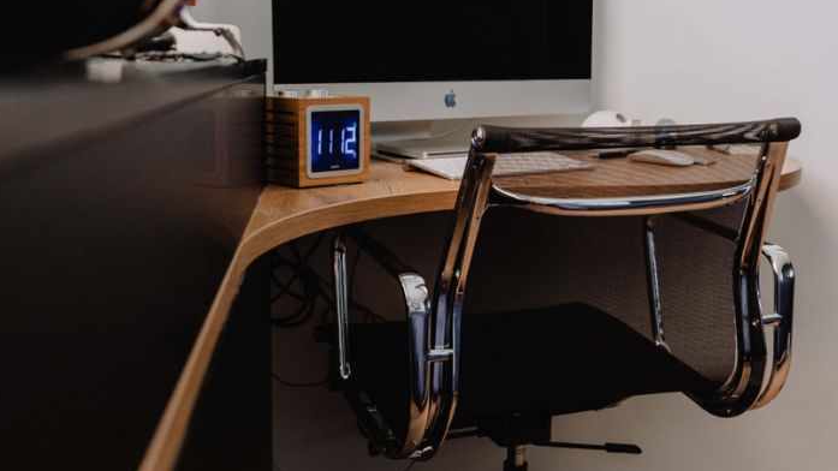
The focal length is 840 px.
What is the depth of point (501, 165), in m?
0.992
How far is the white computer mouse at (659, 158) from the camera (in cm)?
110.9
